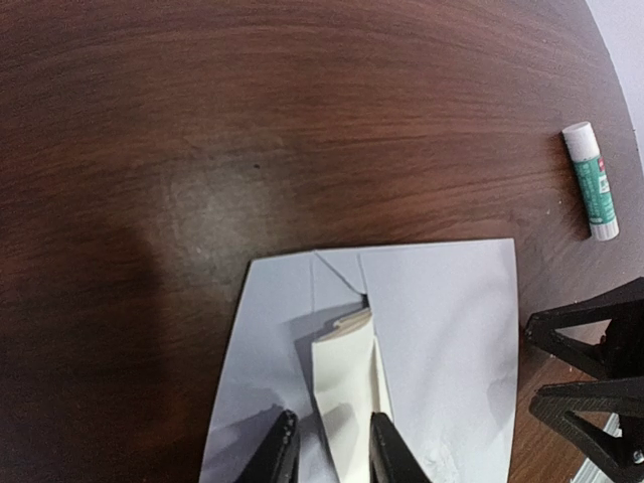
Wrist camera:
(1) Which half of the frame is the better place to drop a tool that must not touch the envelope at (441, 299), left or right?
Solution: left
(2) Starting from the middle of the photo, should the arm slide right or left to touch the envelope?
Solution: right
